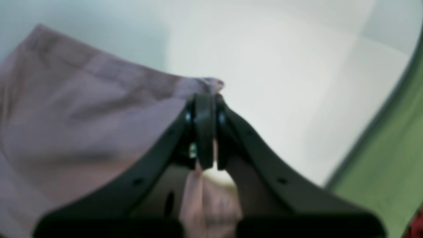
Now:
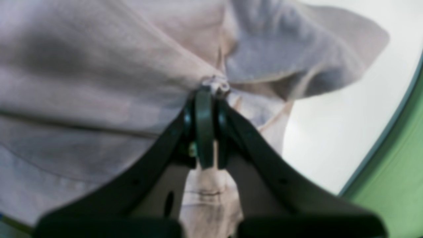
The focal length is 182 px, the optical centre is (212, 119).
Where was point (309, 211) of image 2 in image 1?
on the gripper
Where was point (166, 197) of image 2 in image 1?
on the gripper
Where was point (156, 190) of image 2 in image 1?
on the gripper
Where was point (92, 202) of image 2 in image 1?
on the gripper
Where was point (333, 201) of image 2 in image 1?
on the gripper
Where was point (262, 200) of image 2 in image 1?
on the gripper
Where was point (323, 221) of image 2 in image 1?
on the gripper
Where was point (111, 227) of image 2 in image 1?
on the gripper
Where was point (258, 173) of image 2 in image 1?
on the gripper
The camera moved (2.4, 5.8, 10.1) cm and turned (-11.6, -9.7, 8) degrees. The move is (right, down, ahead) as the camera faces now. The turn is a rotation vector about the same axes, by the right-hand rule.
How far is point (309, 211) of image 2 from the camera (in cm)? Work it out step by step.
Same point in image 1: it moves with the camera, so can't triangulate
Depth ≈ 4.8 cm
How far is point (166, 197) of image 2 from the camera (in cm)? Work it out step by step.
Same point in image 1: it moves with the camera, so can't triangulate
Depth ≈ 6.9 cm
